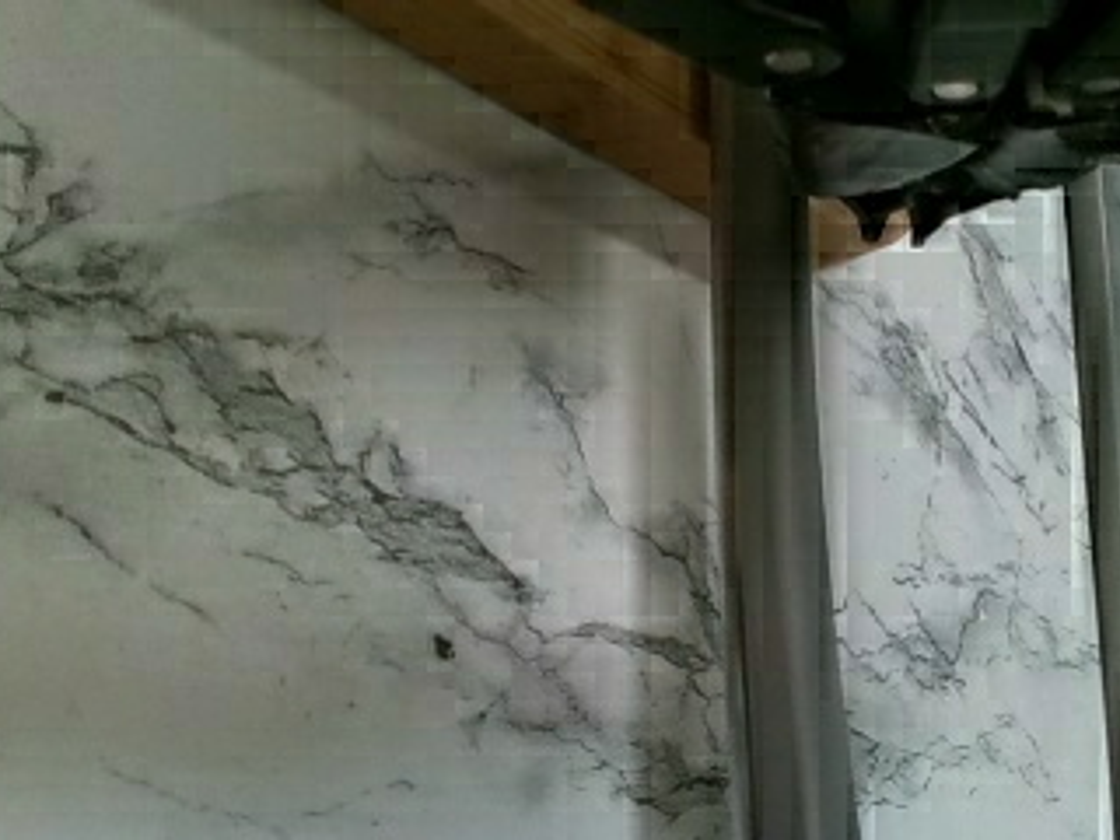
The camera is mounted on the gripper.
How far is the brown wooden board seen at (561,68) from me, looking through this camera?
18.2 centimetres
